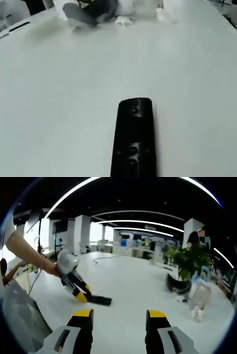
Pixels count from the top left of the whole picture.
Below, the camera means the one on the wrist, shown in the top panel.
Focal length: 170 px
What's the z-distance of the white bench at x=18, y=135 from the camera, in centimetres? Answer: roughly 17.1cm
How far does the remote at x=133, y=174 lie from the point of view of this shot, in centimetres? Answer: roughly 10.8cm
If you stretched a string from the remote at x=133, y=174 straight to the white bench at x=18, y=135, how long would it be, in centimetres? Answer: roughly 14.8cm
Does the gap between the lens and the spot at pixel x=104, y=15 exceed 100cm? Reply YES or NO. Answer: NO
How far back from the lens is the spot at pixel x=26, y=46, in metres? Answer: roughly 0.409m
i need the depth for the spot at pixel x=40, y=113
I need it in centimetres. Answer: roughly 19.7cm
